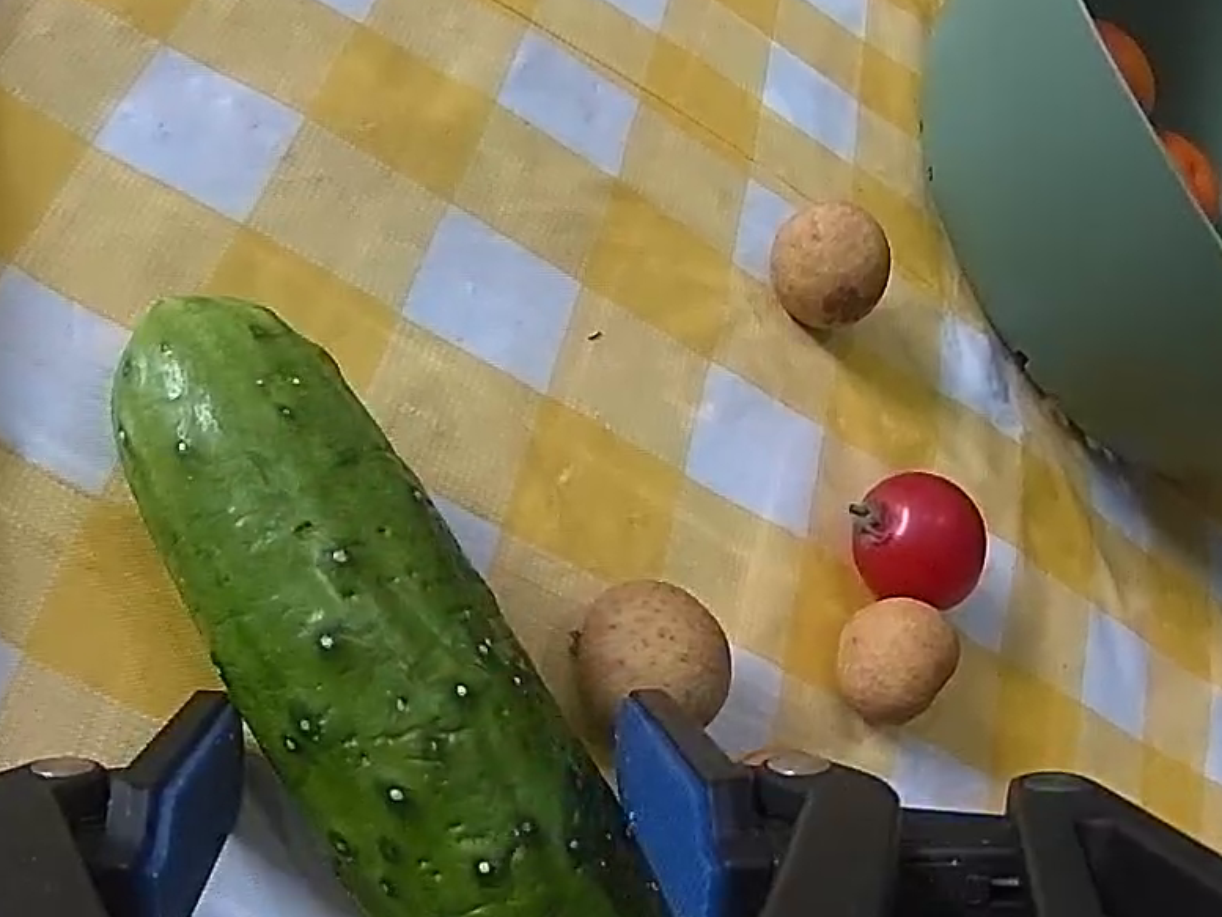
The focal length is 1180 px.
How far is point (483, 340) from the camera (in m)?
0.215
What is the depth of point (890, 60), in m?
0.320
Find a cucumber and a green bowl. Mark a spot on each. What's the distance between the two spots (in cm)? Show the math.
Cucumber: pixel (378, 677), depth: about 13.9 cm
Green bowl: pixel (1095, 265), depth: about 23.5 cm
Difference in the image plane: about 17.0 cm
Depth difference = 23.5 - 13.9 = 9.6 cm
Distance = sqrt(difference in the image plane^2 + depth difference^2) = sqrt(17.0^2 + 9.6^2) = 19.5 cm
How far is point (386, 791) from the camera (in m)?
0.137
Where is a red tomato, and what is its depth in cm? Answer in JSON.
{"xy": [920, 533], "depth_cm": 21.8}
